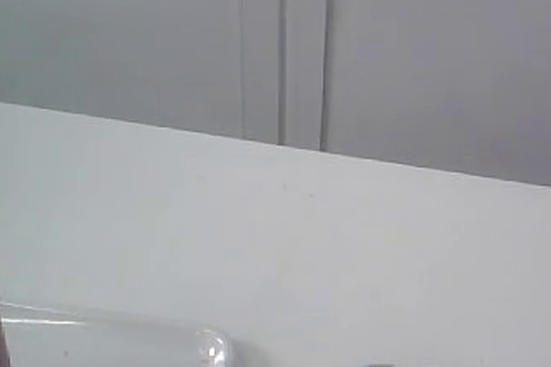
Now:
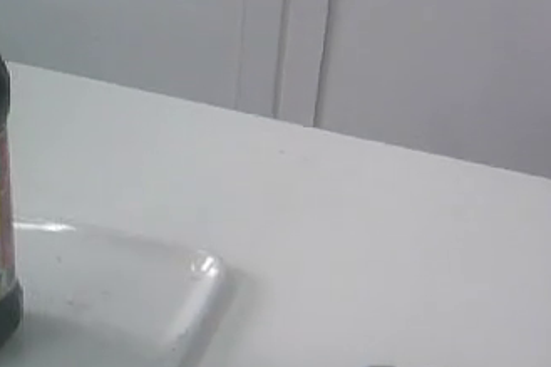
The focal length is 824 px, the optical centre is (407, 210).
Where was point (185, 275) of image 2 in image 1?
[194, 361]
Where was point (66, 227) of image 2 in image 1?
[69, 322]
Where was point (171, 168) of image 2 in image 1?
[172, 224]
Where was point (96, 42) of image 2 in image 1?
[88, 48]
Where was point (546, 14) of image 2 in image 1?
out of view
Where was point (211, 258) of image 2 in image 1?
[219, 339]
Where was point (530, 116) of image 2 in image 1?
[539, 97]
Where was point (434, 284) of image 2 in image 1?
[448, 342]
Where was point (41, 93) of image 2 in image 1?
[33, 142]
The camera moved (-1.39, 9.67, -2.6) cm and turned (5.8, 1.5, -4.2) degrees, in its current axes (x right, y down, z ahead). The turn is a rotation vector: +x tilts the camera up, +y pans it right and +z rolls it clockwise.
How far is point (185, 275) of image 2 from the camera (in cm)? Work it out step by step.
In image 1: (194, 361)
Lens distortion: small
Without the rotation = (194, 361) rotated by (-5.8, -1.5, 4.2) degrees = (152, 433)
Disparity in y = 433 - 275 = 158 px
Pixels from centre = 433 - 210 = 223 px
Depth = (focal length · move down - pixels from centre · move ahead) / disparity = (824 · 9.67 - 223 · (-2.6)) / 158 = (7968.08 - (-579.8)) / 158 = 8547.88 / 158 = 54.1 cm
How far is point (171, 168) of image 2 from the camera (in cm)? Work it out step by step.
In image 1: (172, 224)
Lens distortion: small
Without the rotation = (172, 224) rotated by (-5.8, -1.5, 4.2) degrees = (144, 290)
Disparity in y = 290 - 168 = 122 px
Pixels from centre = 290 - 210 = 80 px
Depth = (focal length · move down - pixels from centre · move ahead) / disparity = (824 · 9.67 - 80 · (-2.6)) / 122 = (7968.08 - (-208)) / 122 = 8176.08 / 122 = 67.0 cm
